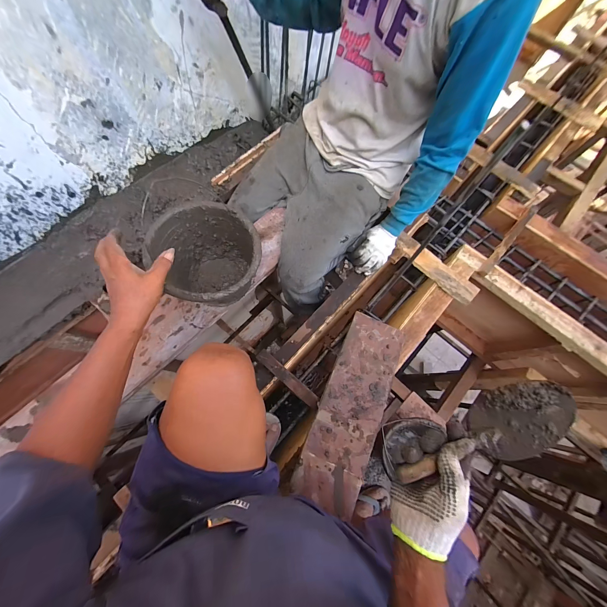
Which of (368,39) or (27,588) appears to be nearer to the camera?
(27,588)

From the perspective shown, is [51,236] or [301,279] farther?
[51,236]

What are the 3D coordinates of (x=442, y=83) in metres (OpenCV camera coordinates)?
(0.253, -0.401, 0.467)

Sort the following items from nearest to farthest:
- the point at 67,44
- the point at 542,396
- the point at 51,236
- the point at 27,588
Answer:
the point at 27,588
the point at 542,396
the point at 67,44
the point at 51,236

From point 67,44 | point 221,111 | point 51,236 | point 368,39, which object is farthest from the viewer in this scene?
point 221,111

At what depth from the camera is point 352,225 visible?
703 millimetres

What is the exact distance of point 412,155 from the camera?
0.674 metres

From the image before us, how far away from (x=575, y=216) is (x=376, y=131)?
4.875ft

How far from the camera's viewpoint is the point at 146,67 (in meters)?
0.667

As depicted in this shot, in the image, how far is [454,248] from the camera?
2.969ft

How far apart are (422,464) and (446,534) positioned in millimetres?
74

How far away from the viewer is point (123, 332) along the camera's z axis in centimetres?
35.5

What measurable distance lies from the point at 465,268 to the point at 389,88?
53.3cm

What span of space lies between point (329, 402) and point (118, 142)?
36.73 inches

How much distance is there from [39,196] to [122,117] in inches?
12.21

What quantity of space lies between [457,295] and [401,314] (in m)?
0.166

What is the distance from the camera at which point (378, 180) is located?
2.207 feet

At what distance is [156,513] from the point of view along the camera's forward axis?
1.074ft

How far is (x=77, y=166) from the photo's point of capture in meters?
0.706

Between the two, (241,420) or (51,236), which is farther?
(51,236)

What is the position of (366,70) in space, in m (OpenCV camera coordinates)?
(0.131, -0.486, 0.533)

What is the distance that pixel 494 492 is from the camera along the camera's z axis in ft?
6.474

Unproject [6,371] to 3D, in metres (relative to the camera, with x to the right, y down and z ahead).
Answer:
(-0.789, 0.181, 0.681)
